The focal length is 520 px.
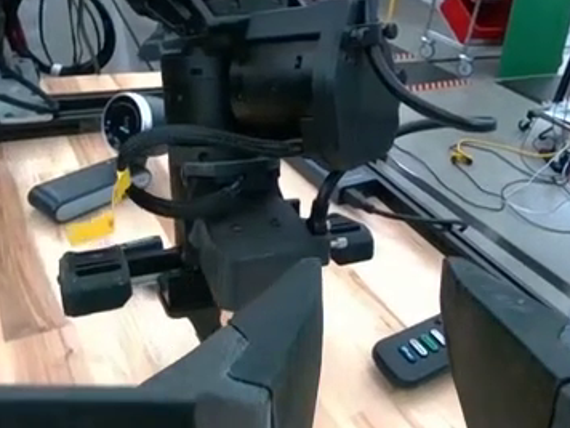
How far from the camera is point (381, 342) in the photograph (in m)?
0.364

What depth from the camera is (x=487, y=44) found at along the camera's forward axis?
400.2 cm

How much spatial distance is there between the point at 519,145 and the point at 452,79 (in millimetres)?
1054

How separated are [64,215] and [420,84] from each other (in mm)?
3470

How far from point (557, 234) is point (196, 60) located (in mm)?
2348

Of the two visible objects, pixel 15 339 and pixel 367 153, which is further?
pixel 15 339

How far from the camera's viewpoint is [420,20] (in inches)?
180.97

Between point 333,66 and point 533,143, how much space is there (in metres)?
3.186

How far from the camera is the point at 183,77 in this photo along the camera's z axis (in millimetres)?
241

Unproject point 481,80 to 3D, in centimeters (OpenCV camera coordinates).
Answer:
(153.9, -103.9, 389.4)

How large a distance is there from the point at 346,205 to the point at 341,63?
34.8cm

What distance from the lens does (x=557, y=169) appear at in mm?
2735

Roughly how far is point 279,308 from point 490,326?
0.105 ft

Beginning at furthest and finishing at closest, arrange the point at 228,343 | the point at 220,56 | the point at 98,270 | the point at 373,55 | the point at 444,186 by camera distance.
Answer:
the point at 444,186 > the point at 98,270 > the point at 220,56 > the point at 373,55 > the point at 228,343

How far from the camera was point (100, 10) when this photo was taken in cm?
134.6

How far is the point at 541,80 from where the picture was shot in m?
3.973

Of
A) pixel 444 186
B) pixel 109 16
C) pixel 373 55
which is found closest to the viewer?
pixel 373 55

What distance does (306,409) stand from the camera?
0.290ft

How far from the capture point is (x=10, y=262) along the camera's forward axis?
0.421 m

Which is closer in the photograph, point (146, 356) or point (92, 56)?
point (146, 356)

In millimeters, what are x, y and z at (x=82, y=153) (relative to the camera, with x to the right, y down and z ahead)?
(-215, -66, 572)

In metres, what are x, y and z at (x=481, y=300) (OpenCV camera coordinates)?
(0.031, 0.014, 0.080)

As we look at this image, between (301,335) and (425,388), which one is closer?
(301,335)
